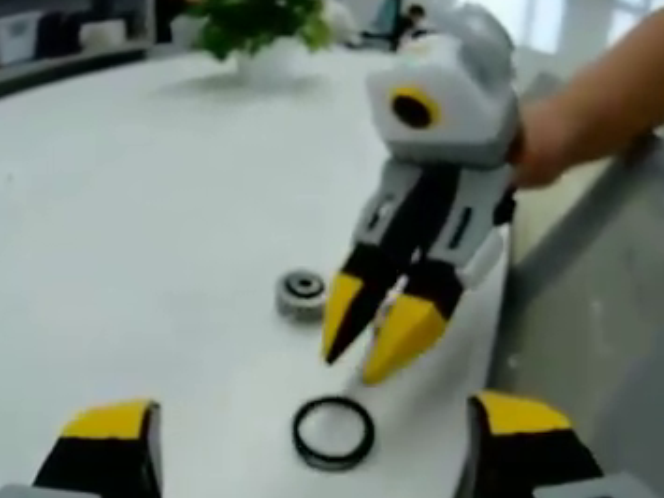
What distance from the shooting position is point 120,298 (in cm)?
27.6

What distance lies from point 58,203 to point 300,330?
0.317 m

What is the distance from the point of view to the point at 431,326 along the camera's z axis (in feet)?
0.608

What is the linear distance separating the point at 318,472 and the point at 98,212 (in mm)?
337

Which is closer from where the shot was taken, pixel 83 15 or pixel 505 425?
pixel 505 425

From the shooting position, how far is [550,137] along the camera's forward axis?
23.2cm

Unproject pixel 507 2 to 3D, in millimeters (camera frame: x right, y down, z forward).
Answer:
(2216, -2941, 3860)

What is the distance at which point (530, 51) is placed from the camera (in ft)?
13.193

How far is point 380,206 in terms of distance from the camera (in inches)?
9.37

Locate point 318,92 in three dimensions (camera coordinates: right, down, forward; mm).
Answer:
(-29, -372, 901)

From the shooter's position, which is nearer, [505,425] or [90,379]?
[505,425]

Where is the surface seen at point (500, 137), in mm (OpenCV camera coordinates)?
(88, -56, 188)

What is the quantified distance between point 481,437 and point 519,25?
5235 millimetres

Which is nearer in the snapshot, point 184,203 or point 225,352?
point 225,352

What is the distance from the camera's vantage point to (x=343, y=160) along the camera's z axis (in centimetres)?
55.0

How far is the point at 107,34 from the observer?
6.459ft

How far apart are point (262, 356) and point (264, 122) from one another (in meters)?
0.504

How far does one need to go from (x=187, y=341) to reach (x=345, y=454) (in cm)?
12.8

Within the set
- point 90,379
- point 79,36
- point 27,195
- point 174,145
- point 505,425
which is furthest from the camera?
point 79,36

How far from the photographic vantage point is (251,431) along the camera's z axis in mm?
208

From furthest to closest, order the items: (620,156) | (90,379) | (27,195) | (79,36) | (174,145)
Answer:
(79,36)
(174,145)
(27,195)
(620,156)
(90,379)

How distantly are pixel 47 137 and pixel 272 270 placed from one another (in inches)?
20.33

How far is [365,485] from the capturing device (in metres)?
0.188
